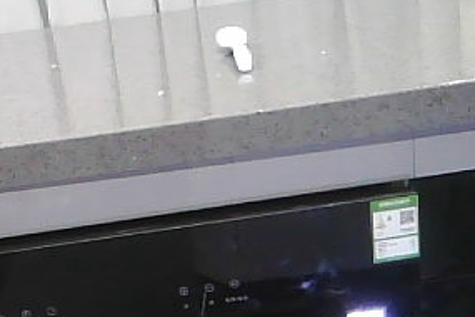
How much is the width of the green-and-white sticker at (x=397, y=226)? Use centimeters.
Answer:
around 4.5cm
